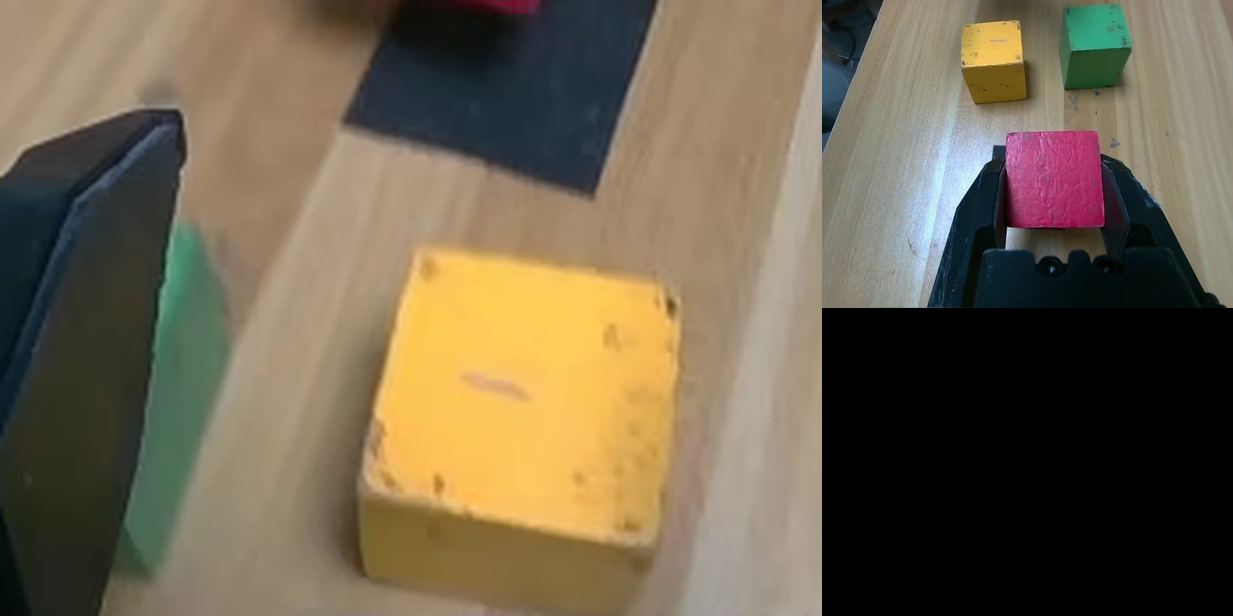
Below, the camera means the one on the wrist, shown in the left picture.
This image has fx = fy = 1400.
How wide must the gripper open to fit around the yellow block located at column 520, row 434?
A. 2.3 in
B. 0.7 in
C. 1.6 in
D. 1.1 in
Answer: C
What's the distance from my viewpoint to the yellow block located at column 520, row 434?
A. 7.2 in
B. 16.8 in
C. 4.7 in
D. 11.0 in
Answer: A
